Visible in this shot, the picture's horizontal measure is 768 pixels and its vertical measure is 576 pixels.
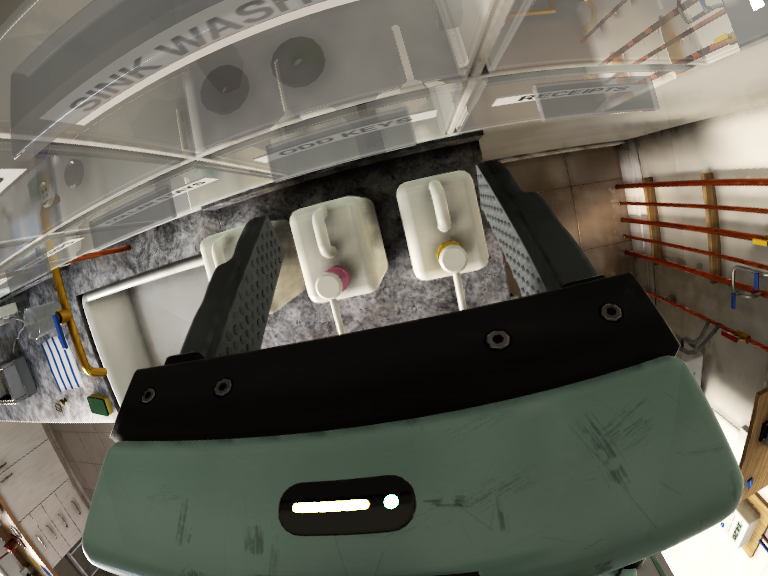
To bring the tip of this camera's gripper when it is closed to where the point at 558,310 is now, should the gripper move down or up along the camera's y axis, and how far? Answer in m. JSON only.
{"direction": "down", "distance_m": 0.035}

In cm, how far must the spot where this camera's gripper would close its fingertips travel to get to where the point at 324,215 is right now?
46.1

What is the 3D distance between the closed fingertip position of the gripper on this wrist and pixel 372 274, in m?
0.490

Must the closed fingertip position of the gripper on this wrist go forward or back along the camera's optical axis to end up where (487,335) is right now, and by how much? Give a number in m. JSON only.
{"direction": "back", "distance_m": 0.088}

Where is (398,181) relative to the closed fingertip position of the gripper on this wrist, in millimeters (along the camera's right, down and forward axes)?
(35, -200, 661)

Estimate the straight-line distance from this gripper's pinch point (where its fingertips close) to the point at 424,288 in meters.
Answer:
0.713

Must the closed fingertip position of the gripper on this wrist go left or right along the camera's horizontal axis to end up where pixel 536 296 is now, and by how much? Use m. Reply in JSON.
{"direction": "right", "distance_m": 0.031}

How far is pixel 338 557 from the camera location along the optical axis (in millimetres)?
39

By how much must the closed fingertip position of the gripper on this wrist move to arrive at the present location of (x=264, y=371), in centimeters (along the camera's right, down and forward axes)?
(-1.8, 4.7, -8.2)

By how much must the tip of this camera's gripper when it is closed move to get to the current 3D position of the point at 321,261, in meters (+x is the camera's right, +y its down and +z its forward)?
(-0.101, -0.013, 0.488)

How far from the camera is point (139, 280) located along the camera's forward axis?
930 mm

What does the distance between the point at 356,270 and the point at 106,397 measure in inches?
41.20

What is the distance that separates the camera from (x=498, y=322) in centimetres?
6.3

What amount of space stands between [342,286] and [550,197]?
136.4cm

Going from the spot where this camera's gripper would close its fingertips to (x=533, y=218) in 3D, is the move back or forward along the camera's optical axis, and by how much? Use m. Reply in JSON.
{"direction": "back", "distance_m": 0.047}

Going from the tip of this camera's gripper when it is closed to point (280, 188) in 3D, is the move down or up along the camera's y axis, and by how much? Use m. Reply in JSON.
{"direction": "up", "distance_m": 0.194}

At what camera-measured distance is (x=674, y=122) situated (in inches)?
36.25

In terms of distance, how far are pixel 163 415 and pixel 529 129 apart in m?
0.933

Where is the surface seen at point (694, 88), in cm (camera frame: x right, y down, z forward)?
(56.1, -36.0, 46.4)

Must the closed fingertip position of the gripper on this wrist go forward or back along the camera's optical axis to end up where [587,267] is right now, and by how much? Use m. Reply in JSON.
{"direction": "back", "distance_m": 0.066}
